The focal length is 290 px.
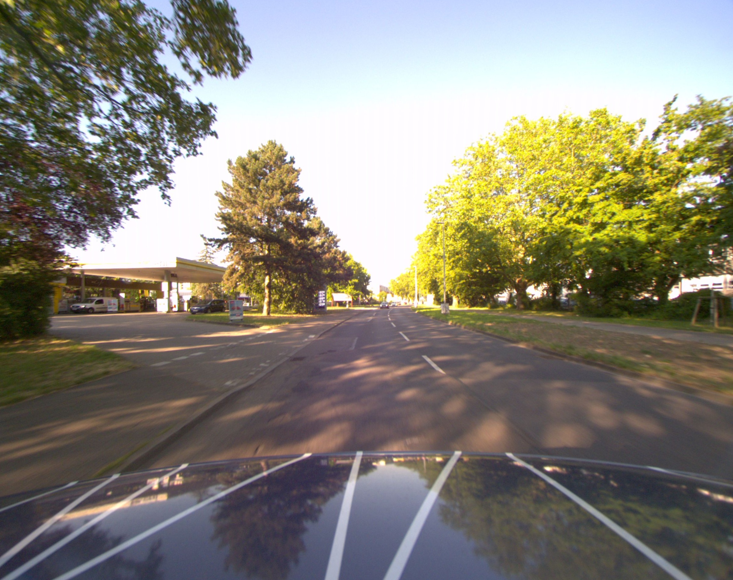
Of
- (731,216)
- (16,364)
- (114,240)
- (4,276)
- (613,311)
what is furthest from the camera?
(613,311)

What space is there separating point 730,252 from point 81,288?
5155 cm

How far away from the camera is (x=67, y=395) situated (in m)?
4.92

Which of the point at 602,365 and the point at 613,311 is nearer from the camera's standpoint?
the point at 602,365

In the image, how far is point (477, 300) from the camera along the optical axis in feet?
181

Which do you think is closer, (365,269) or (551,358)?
(551,358)

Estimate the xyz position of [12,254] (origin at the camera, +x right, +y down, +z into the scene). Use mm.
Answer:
(-12021, -1177, 9637)

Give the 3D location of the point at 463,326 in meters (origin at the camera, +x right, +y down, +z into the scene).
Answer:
(6.47, 2.47, 19.57)

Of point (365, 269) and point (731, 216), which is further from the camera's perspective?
point (365, 269)

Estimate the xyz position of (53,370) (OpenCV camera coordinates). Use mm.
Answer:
(-7204, 1855, 6409)

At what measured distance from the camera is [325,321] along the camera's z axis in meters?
22.5

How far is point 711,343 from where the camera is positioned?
1180cm

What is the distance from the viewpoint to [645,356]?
920 cm

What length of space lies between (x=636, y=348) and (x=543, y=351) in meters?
3.54

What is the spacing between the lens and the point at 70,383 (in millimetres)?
5545

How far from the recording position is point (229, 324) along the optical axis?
60.6ft

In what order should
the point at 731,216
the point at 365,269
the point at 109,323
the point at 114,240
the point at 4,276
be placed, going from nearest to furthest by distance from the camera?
the point at 4,276 < the point at 114,240 < the point at 731,216 < the point at 109,323 < the point at 365,269

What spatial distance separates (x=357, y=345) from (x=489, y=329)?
9607 millimetres

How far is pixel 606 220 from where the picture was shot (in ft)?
76.1

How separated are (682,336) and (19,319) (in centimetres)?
2720

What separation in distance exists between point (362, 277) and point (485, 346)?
61.8 m

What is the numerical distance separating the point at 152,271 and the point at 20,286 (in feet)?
86.5

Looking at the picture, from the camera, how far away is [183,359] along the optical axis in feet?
27.2
